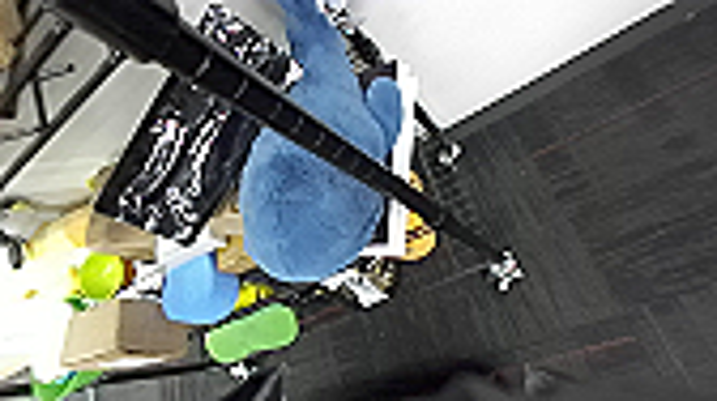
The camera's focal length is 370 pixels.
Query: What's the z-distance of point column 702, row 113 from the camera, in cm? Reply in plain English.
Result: The camera sees point column 702, row 113 at a depth of 84.3 cm.
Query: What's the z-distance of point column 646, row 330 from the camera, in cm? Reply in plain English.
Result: The camera sees point column 646, row 330 at a depth of 80.0 cm.
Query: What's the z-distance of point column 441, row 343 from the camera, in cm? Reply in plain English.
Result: The camera sees point column 441, row 343 at a depth of 101.0 cm.
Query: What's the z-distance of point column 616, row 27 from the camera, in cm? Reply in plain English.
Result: The camera sees point column 616, row 27 at a depth of 95.2 cm.
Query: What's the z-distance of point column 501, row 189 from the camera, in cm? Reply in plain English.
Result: The camera sees point column 501, row 189 at a depth of 102.5 cm.
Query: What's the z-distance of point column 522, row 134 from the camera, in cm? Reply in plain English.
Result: The camera sees point column 522, row 134 at a depth of 103.1 cm.
